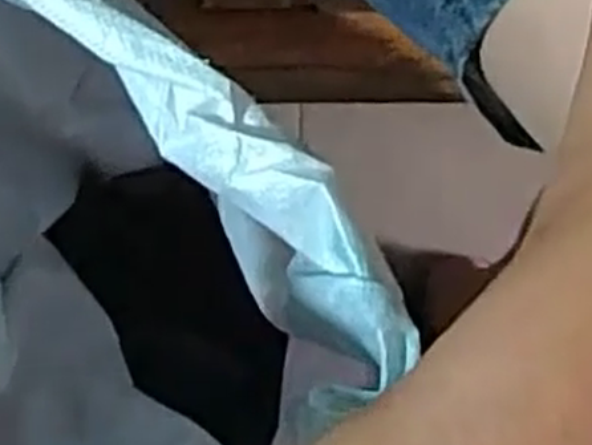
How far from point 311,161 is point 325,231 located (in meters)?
0.028

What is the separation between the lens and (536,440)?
0.711 ft

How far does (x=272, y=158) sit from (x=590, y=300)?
197mm

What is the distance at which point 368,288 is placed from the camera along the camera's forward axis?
1.274 ft

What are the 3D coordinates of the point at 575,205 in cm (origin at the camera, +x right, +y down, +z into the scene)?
(6.4, -0.4, 24.4)

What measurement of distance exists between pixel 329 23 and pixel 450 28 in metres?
0.168

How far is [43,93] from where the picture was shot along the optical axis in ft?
1.716

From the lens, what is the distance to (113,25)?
1.333 ft

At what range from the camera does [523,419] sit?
0.710 ft

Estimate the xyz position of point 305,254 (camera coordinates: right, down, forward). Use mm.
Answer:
(4, 12, 418)

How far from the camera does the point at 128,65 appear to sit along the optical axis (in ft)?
1.351

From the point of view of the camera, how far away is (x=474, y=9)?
37.5 cm

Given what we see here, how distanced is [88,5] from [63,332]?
273 mm

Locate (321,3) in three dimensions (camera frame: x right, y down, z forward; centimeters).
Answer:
(1.4, -11.8, 55.5)

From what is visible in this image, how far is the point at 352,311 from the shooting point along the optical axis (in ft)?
1.294

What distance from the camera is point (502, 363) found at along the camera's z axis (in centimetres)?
22.1
